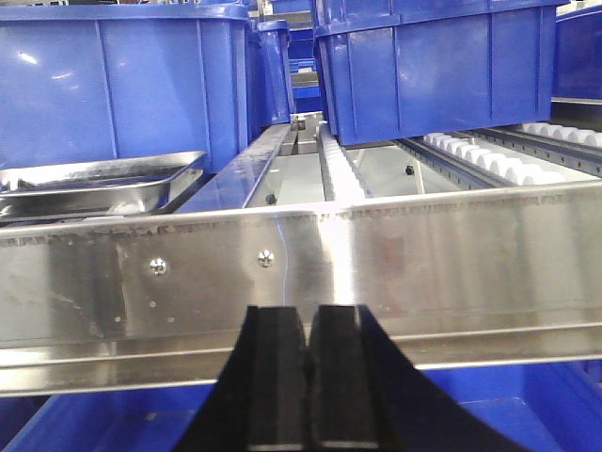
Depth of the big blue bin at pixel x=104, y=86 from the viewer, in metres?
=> The camera is 0.482 m from the big blue bin at pixel x=104, y=86.
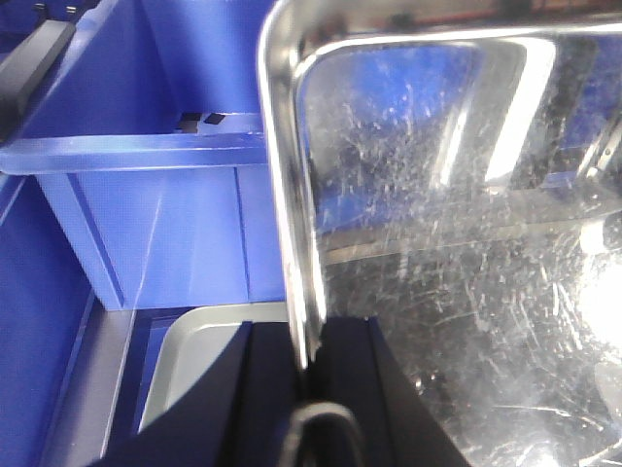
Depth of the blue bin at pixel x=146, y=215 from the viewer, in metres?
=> The camera is 0.339 m from the blue bin at pixel x=146, y=215.
